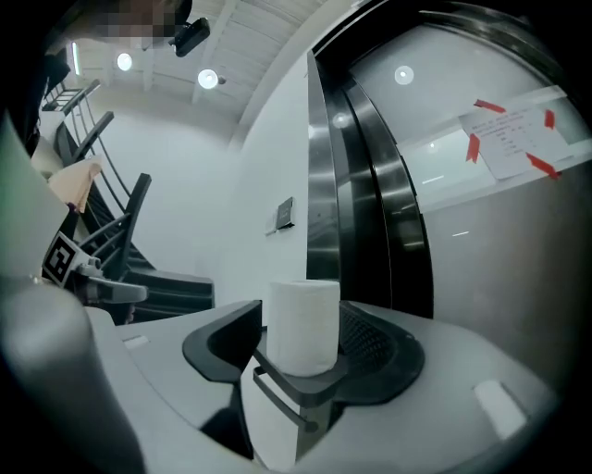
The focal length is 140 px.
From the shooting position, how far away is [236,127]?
139.72 inches

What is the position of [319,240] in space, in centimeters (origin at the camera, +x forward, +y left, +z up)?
(23.9, -4.0, -1.3)

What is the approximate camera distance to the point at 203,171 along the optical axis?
2.816 metres

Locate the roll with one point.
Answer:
(302,325)

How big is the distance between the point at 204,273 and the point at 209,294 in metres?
1.197

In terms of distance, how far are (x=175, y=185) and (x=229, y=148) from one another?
1795mm

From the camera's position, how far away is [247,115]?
3158 millimetres

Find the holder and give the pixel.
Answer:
[305, 388]

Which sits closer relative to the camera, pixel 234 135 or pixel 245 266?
pixel 245 266

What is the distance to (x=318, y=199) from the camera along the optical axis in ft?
0.862

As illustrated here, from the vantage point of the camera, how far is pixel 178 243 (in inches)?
90.44

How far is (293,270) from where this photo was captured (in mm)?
358

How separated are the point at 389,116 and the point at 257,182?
2.464 ft

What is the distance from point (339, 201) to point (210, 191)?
3.460 meters

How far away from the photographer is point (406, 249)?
285 millimetres

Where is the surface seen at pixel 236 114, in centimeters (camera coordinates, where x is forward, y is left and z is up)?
(350.0, 195.5, 384.9)

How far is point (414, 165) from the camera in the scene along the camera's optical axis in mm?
301

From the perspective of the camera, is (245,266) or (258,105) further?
(258,105)

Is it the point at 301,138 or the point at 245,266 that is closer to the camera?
the point at 301,138
